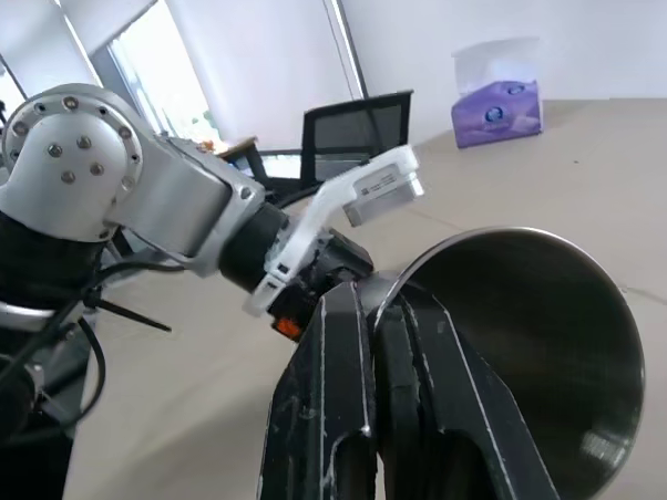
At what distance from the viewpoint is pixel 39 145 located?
0.608 ft

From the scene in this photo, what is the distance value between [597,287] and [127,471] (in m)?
0.317

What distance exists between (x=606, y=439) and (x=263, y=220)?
17.4 centimetres

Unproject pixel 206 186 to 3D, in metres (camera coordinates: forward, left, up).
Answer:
(0.215, 0.063, 0.032)

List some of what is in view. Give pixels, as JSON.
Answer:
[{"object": "black chair", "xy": [353, 124]}]

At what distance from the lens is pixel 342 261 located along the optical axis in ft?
0.738

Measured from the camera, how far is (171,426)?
31.9cm

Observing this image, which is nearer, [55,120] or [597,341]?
[597,341]

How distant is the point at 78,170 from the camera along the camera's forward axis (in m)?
0.192

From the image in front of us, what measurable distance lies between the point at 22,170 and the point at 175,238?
73 millimetres

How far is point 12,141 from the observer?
0.615 feet

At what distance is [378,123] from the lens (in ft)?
3.283

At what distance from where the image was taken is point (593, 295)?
0.324 ft

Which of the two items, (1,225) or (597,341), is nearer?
(597,341)

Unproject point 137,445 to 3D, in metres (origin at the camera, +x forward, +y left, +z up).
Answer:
(0.311, 0.144, -0.144)

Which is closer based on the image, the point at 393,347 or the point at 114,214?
the point at 393,347

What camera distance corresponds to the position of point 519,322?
11.5cm

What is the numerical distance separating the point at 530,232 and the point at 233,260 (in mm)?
164
